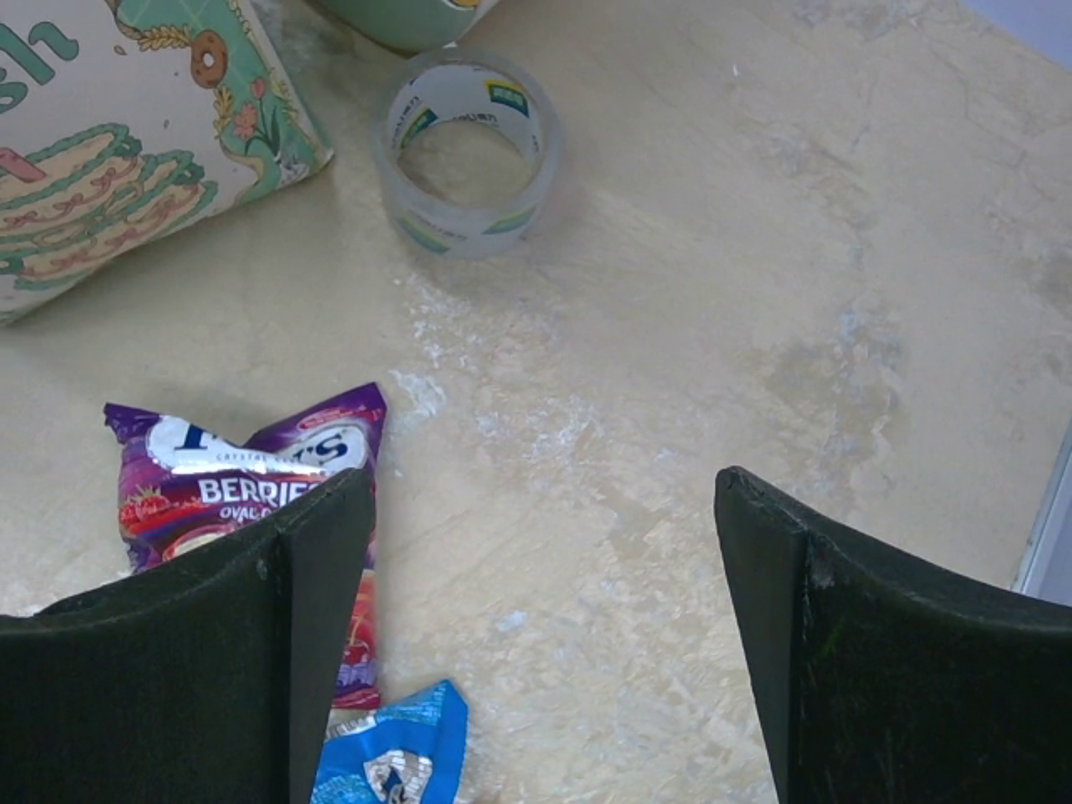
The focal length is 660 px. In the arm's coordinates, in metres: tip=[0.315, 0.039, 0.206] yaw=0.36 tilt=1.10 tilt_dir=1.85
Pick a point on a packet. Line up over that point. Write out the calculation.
Packet: pixel (191, 486)
Spot straight below the gripper: (493, 517)
Error right in the image ~ -0.129 m
Error up in the image ~ 0.010 m
Image right, in the arm's axes = (cos(yaw), sin(yaw)) = (cos(0.36), sin(0.36)) = (0.936, 0.352)
Image up, in the arm's axes = (-sin(yaw), cos(yaw)) = (-0.352, 0.936)
Move = error right * image right + error up * image up = -0.129 * (0.936, 0.352) + 0.010 * (-0.352, 0.936) = (-0.124, -0.036) m
Target = tip + move = (0.315, 0.039) + (-0.124, -0.036) = (0.191, 0.003) m
Distance to move = sqrt((-0.124)**2 + (-0.036)**2) = 0.129 m
Lined up to begin with (within 0.02 m)? 0.129 >= 0.02, so no
